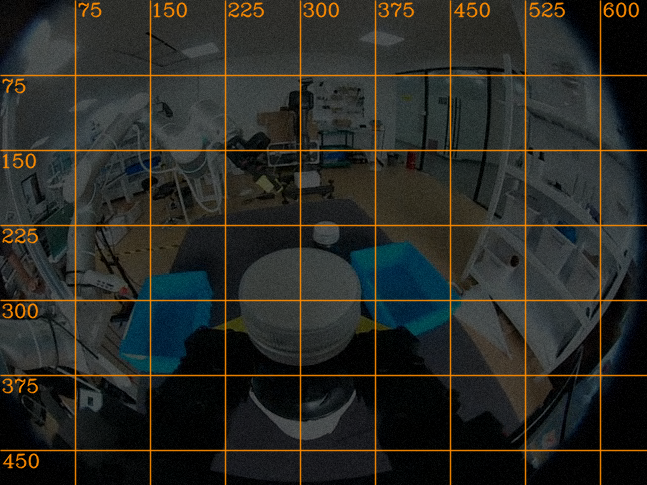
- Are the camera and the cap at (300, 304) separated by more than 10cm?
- no
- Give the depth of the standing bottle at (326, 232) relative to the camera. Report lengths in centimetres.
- 32.6cm
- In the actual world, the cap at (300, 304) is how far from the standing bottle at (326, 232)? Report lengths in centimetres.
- 25.9cm
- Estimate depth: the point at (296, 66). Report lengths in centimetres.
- 328.3cm
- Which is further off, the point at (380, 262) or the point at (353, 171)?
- the point at (353, 171)
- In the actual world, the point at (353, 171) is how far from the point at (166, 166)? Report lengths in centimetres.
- 353.5cm
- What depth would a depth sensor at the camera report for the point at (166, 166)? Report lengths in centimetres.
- 309.9cm
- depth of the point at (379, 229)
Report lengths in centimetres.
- 70.1cm
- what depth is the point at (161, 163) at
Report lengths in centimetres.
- 318.2cm
